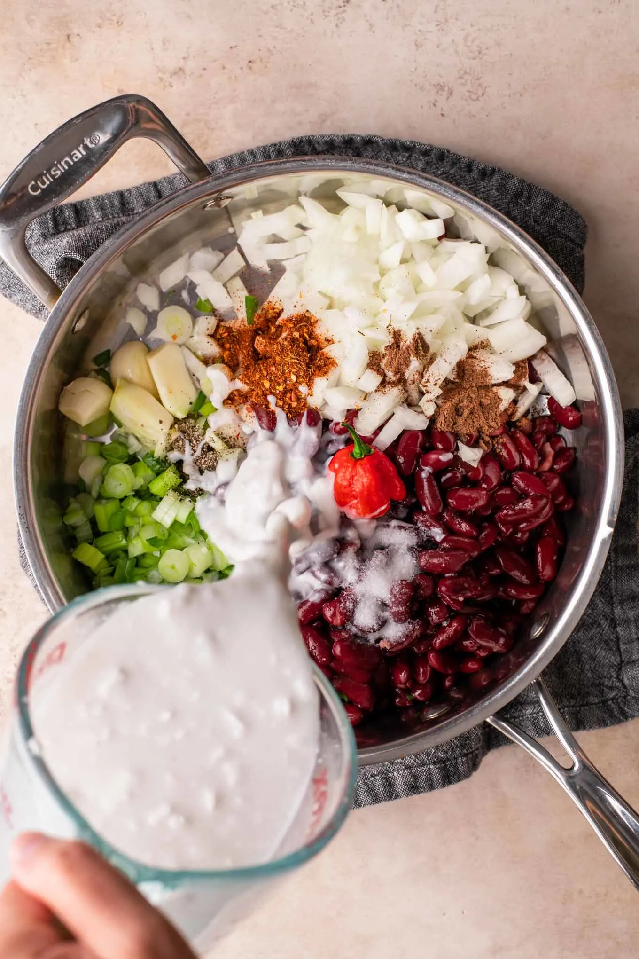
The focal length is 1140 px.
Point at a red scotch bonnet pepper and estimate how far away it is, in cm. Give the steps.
Position in the image: (364, 480)
Edge pixels: (342, 423), (380, 515)
Apparent size = √((380 - 342)² + (515 - 423)²) = 100 px
Actual size ≈ 4.8 cm
Depth = focal length · actual size / apparent size = 1140 · 4.8 / 100 = 54.7 cm
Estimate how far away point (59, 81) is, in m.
0.623
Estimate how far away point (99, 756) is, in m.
0.365
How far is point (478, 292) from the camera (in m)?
0.565
